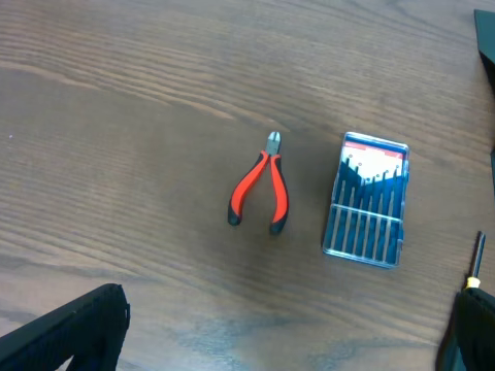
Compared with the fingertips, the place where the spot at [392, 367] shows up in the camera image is lower.
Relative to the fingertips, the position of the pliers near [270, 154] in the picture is higher.
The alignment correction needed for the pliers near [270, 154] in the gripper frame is 0.022 m to the left and 0.050 m down.
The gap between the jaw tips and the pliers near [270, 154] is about 0.260 m.
